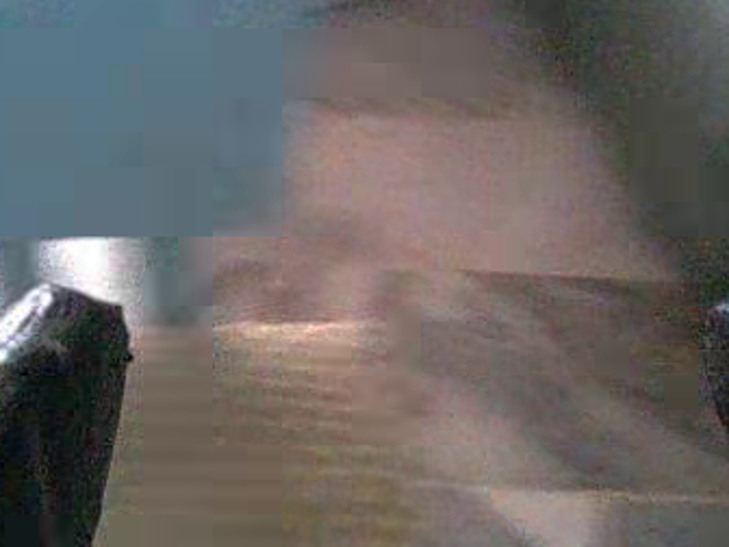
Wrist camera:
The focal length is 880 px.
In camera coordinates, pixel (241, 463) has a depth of four hundred sixty-five millimetres.
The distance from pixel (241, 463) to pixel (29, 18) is two hundred fifty-one millimetres.
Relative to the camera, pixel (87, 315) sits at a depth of ninety-one millimetres.
